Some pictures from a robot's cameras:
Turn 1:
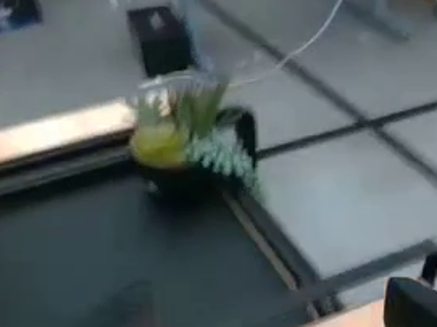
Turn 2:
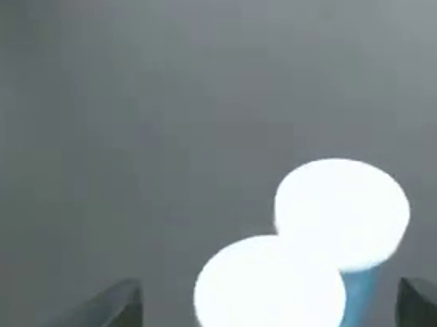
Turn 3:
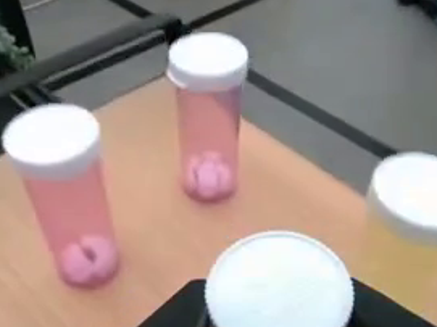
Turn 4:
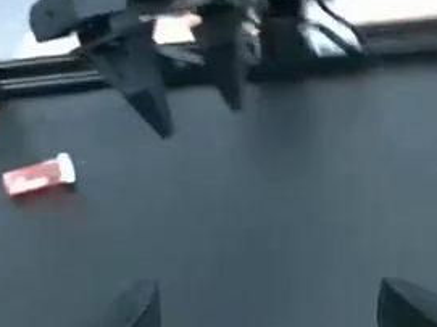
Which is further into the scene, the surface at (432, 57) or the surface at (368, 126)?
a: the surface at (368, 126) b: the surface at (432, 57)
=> b
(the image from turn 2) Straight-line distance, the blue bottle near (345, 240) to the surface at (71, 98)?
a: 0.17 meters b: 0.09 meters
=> a
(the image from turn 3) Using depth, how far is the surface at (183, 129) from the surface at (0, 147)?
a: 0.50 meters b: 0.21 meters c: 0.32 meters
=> c
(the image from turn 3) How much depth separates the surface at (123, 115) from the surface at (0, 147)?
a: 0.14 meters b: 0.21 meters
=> b
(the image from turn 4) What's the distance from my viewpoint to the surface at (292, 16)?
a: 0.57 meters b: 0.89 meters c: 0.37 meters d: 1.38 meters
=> a
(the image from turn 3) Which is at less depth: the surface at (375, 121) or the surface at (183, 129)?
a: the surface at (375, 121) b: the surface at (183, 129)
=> b
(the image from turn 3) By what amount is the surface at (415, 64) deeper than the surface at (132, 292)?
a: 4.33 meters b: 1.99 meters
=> b
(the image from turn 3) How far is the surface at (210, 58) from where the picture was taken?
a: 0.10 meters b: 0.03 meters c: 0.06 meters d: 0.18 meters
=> d
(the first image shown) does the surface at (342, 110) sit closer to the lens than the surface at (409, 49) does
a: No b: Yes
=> b
